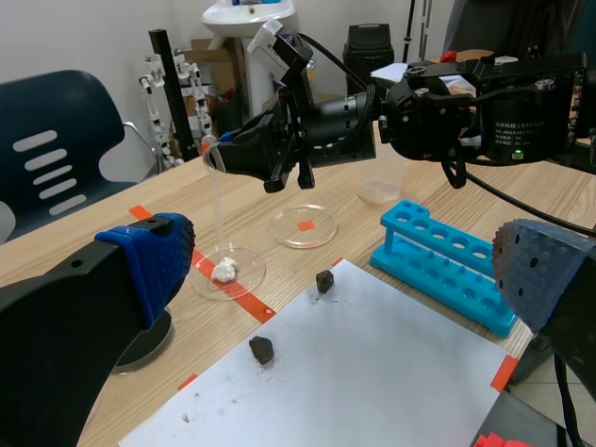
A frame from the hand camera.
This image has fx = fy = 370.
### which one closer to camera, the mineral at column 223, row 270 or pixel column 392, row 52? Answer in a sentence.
Of the mineral at column 223, row 270 and pixel column 392, row 52, the shallower in depth is the mineral at column 223, row 270.

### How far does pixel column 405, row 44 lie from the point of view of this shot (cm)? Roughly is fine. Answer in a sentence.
Pixel column 405, row 44 lies at roughly 216 centimetres from the camera.

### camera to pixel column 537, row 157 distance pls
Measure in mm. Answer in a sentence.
Pixel column 537, row 157 appears at a camera distance of 264 millimetres.

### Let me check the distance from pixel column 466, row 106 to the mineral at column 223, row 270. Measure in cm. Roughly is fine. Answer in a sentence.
The straight-line distance between pixel column 466, row 106 and the mineral at column 223, row 270 is 31 centimetres.

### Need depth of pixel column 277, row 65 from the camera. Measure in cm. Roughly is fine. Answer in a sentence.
The range from the camera to pixel column 277, row 65 is 29 centimetres.

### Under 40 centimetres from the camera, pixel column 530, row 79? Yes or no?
yes

